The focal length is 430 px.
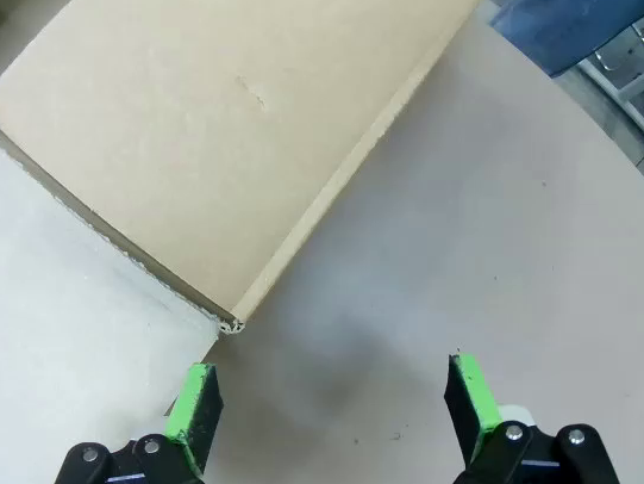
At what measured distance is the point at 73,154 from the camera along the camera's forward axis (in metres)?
0.122

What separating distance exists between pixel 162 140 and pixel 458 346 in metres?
0.217

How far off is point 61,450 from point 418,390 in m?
0.204

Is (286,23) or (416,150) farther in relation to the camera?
(416,150)

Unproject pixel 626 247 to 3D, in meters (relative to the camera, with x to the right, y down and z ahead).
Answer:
(0.255, 0.004, 0.299)

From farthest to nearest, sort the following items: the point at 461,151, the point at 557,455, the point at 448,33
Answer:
the point at 461,151
the point at 448,33
the point at 557,455

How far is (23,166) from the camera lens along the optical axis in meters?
0.145

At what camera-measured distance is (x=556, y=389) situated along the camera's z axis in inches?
10.62

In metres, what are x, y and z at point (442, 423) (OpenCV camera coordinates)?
(0.078, 0.117, 0.254)

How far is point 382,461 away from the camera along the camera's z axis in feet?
0.805

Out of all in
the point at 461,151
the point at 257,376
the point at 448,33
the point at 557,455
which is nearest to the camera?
the point at 557,455

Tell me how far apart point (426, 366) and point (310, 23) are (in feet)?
0.679

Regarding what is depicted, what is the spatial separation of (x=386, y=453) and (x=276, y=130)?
20.6cm

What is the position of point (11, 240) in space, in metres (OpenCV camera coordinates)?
(-0.124, -0.001, 0.141)

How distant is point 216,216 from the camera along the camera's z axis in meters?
0.140

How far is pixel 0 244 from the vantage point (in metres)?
0.140

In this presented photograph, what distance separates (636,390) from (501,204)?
0.677 ft

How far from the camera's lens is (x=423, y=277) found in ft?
0.876

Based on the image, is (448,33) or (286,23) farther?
(448,33)

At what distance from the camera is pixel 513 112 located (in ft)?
0.979

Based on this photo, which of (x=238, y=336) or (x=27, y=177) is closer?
(x=27, y=177)

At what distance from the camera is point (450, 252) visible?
272 millimetres

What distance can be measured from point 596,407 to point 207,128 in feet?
1.092
